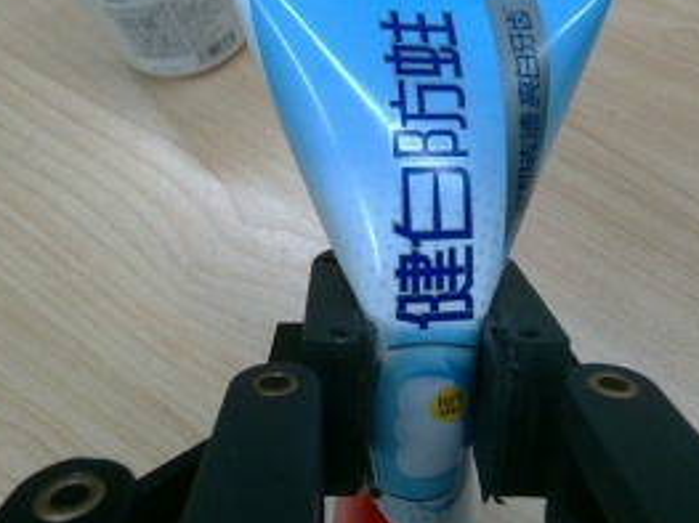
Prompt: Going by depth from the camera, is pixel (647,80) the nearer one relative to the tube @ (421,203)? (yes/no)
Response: No.

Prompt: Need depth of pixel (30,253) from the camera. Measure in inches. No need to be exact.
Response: 9in.

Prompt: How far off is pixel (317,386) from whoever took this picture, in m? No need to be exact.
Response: 0.07m.

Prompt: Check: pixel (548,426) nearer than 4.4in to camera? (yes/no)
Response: Yes.

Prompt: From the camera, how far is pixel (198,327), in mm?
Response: 216mm.

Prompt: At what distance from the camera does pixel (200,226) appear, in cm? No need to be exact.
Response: 23cm.

